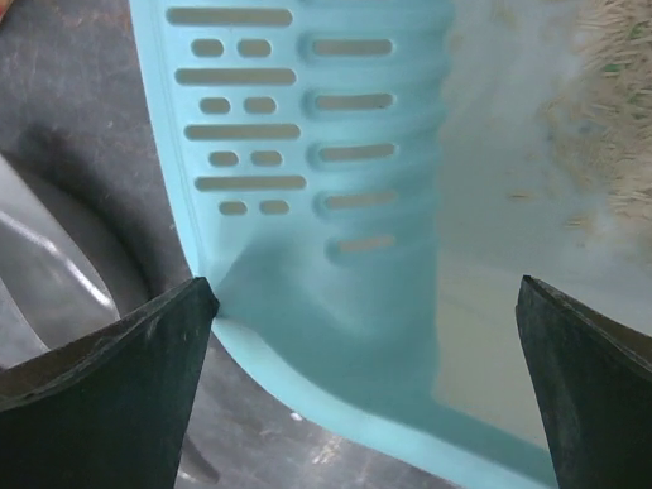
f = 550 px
**How much more remote from the camera is the spot at (104, 301) than the spot at (201, 351)?
A: 21 centimeters B: 43 centimeters**
A

**Estimate the distance from the camera to the spot at (75, 163).
A: 32 centimeters B: 16 centimeters**
A

**So how far away from us is the spot at (17, 416) in this picture?
A: 2 centimeters B: 5 centimeters C: 3 centimeters D: 7 centimeters**
D

**how far the spot at (153, 324) from the spot at (461, 25)
A: 16 centimeters B: 32 centimeters C: 124 centimeters D: 63 centimeters**
A

**Say whether the spot at (461, 25) is located less than 30 centimeters from the camera that shot this.
A: Yes B: No**
A

**Compute the depth of the spot at (321, 343) in camera coordinates.
A: 8 centimeters B: 16 centimeters**
B

